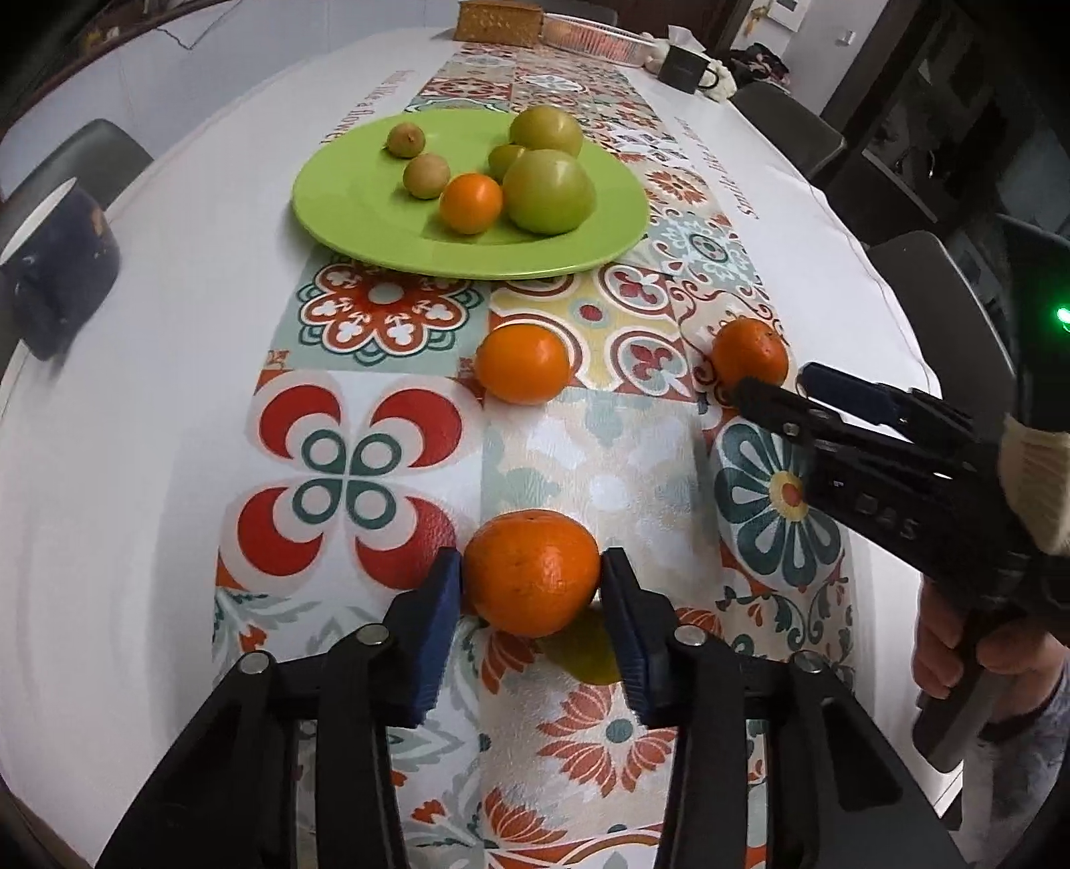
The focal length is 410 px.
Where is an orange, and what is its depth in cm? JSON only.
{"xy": [529, 568], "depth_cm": 10.4}
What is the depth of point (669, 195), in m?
0.268
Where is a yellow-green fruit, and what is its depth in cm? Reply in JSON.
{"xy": [536, 128], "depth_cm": 19.9}
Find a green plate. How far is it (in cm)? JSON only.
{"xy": [351, 200], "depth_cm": 18.5}
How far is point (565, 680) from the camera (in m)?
0.125
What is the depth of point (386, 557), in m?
0.130
